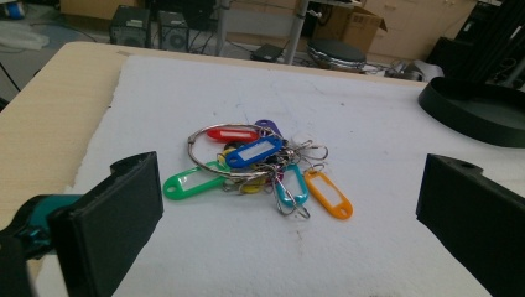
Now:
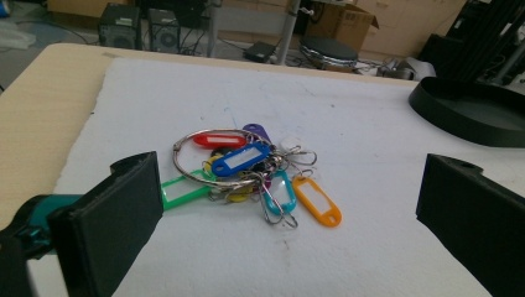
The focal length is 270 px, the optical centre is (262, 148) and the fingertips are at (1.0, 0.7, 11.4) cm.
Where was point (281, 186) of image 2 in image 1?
[293, 179]
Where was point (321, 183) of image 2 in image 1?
[332, 177]
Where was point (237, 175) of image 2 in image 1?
[250, 166]
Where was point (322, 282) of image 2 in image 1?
[334, 271]
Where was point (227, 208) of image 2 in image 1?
[240, 199]
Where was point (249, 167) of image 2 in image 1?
[262, 160]
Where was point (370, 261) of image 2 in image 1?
[382, 253]
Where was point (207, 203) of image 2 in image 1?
[221, 194]
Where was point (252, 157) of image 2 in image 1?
[265, 150]
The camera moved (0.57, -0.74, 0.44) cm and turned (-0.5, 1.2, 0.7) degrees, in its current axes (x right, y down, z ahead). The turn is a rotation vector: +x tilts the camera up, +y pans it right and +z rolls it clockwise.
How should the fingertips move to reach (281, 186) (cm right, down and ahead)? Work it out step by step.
In image 1: (293, 179)
Lens distortion: small
Corrected for the turn = (293, 179) rotated by (0.5, -1.2, -0.7) degrees = (288, 176)
Shift in y = 176 - 186 = -10 px
Pixels from centre = 176 - 148 = 28 px
Depth = (focal length · move down - pixels from centre · move ahead) / shift = (270 · (-0.74) - 28 · 0.44) / (-10) = (-199.8 - 12.32) / (-10) = -212.12 / (-10) = 21.2 cm
Right of the camera = (x - centre x) · depth / focal length = (281 - 262) · 21.2 / 270 = 1.5 cm
Down from the camera = (y - centre y) · depth / focal length = (186 - 148) · 21.2 / 270 = 3.0 cm
Offset = (right, down, depth) - fingertips = (1.5, 3.0, 21.2) - (1.0, 0.7, 11.4) = (0.5, 2.3, 9.8) cm
Between the fingers? no
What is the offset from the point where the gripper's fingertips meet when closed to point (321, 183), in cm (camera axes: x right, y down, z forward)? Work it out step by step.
In image 1: (332, 177)
Lens distortion: small
Corrected for the turn = (332, 177) rotated by (0.5, -1.2, -0.7) degrees = (326, 174)
Shift in y = 174 - 183 = -9 px, too small to triangulate
Depth ≈ 23.4 cm
Right of the camera = (x - centre x) · depth / focal length = (321 - 262) · 23.4 / 270 = 5.1 cm
Down from the camera = (y - centre y) · depth / focal length = (183 - 148) · 23.4 / 270 = 3.0 cm
Offset = (right, down, depth) - fingertips = (5.1, 3.0, 23.4) - (1.0, 0.7, 11.4) = (4.1, 2.3, 12.0) cm
Between the fingers? no
